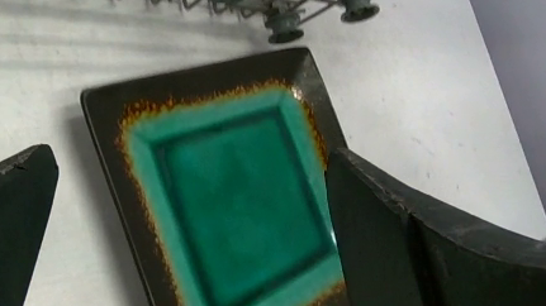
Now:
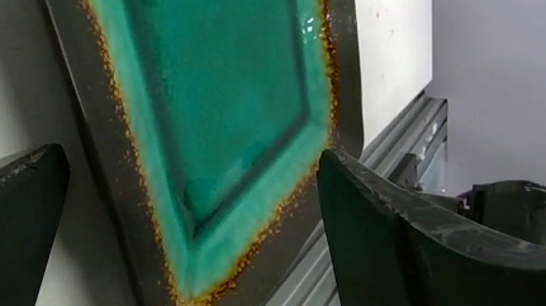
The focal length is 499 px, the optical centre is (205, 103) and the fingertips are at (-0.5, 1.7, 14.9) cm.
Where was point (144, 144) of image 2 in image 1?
[171, 248]
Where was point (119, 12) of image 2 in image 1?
[155, 179]
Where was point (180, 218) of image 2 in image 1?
[204, 301]
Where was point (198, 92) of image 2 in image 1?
[216, 226]
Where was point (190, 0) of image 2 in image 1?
[206, 172]
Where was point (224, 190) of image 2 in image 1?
[242, 290]
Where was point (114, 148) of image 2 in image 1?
[145, 245]
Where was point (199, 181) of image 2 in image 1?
[218, 280]
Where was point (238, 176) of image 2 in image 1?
[255, 283]
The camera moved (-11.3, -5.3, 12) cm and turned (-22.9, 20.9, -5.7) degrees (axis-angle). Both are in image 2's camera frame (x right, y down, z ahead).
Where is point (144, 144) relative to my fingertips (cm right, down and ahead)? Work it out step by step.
Match in image 1: (171, 248)
Lens distortion: small
With the camera's turn undone = (171, 248) rotated by (22.9, -20.9, 5.7) degrees = (-29, 32)
Disparity in x = -29 - 144 = -173 px
Pixels from centre = -29 - 205 = -234 px
Depth = (focal length * move right - pixels from centre * move ahead) / disparity = (499 * (-11.3) - (-234) * 12) / (-173) = (-5638.7 - (-2808)) / (-173) = -2830.7 / (-173) = 16.4 cm
Right of the camera = (x - centre x) * depth / focal length = (144 - 205) * 16.4 / 499 = -2.0 cm
Down from the camera = (y - centre y) * depth / focal length = (144 - 103) * 16.4 / 499 = 1.3 cm
Offset = (right, down, depth) - fingertips = (-2.0, 1.3, 16.4) - (-0.5, 1.7, 14.9) = (-1.5, -0.4, 1.5) cm
Is that point where the fingertips would close? maybe
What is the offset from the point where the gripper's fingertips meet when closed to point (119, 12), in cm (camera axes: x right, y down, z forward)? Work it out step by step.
Match in image 1: (155, 179)
Lens distortion: small
With the camera's turn undone = (155, 179) rotated by (22.9, -20.9, 5.7) degrees = (-49, -45)
Disparity in x = -49 - 119 = -168 px
Pixels from centre = -49 - 205 = -254 px
Depth = (focal length * move right - pixels from centre * move ahead) / disparity = (499 * (-11.3) - (-254) * 12) / (-168) = (-5638.7 - (-3048)) / (-168) = -2590.7 / (-168) = 15.4 cm
Right of the camera = (x - centre x) * depth / focal length = (119 - 205) * 15.4 / 499 = -2.7 cm
Down from the camera = (y - centre y) * depth / focal length = (12 - 103) * 15.4 / 499 = -2.8 cm
Offset = (right, down, depth) - fingertips = (-2.7, -2.8, 15.4) - (-0.5, 1.7, 14.9) = (-2.2, -4.5, 0.5) cm
Is that point where the fingertips would close? no
